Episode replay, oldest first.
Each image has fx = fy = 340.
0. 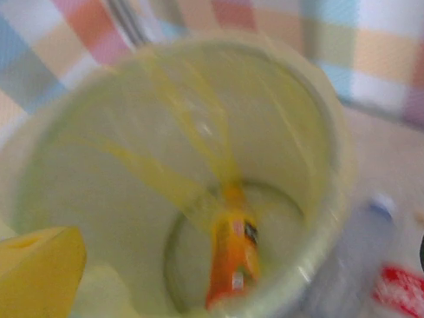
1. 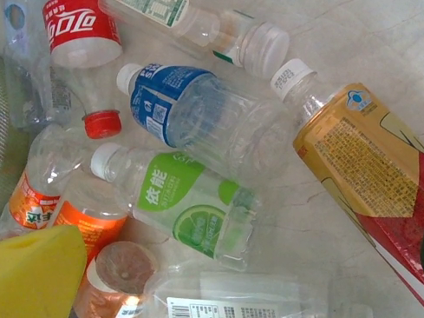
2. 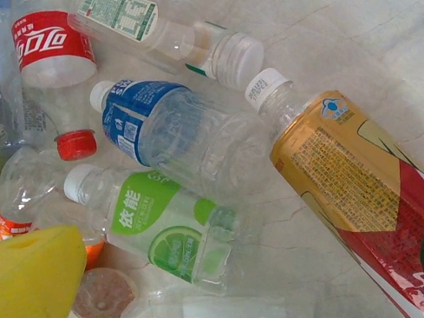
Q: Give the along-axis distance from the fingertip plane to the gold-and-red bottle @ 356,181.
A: 81mm.
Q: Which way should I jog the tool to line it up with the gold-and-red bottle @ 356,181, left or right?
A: Right.
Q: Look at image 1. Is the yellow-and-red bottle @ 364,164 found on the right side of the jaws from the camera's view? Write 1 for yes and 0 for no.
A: 1
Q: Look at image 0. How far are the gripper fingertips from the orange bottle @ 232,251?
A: 346mm.
